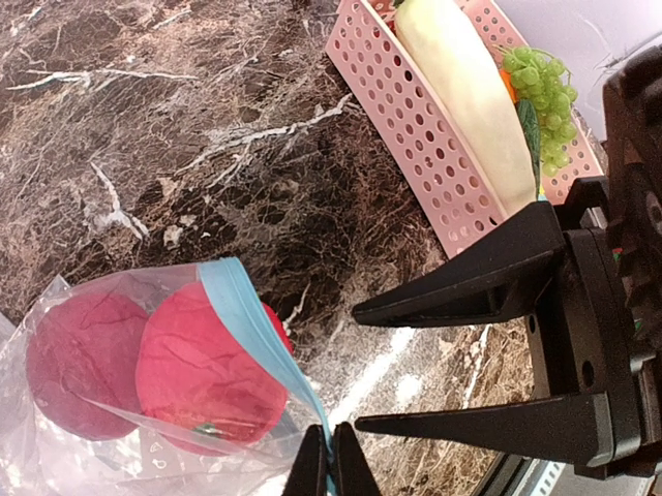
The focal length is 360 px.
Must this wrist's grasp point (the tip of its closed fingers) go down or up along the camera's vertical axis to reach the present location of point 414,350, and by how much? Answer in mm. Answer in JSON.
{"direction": "down", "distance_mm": 24}

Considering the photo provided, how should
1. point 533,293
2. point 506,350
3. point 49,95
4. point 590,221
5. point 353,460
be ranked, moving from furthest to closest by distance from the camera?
1. point 506,350
2. point 49,95
3. point 533,293
4. point 590,221
5. point 353,460

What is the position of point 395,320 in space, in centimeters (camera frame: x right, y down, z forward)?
(2.9, 2.8, 13.5)

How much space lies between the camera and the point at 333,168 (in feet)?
0.893

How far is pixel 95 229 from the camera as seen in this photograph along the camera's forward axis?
0.663 feet

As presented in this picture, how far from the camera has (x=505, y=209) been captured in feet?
0.739

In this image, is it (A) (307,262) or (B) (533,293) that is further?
(A) (307,262)

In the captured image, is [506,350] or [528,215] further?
[506,350]

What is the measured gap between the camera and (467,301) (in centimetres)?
13.5

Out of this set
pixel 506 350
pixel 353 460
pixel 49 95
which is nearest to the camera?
pixel 353 460

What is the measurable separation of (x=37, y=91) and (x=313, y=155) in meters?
0.239

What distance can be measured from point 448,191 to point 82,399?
262 millimetres

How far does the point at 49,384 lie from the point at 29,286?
0.306 ft

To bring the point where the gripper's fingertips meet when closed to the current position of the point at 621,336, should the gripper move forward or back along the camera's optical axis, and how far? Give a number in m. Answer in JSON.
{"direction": "back", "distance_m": 0.019}

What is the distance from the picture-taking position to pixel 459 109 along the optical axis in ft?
0.695

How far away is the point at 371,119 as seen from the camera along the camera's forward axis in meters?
0.291

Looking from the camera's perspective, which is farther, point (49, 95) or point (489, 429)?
point (49, 95)

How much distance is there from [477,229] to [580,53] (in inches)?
20.93

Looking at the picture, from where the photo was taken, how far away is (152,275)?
0.205 meters

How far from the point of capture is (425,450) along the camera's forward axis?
0.244 m

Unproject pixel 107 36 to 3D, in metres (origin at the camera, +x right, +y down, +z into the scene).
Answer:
(-0.187, -0.185, 0.231)

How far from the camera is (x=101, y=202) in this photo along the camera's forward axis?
0.207 metres

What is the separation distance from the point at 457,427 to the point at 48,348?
17.5cm

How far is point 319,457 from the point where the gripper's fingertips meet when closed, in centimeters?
2.1

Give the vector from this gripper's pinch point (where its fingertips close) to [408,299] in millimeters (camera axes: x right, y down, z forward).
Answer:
(27, -37, 24)

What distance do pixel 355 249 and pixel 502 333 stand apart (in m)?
0.166

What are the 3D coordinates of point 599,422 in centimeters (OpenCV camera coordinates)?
(7.3, 4.6, 6.6)
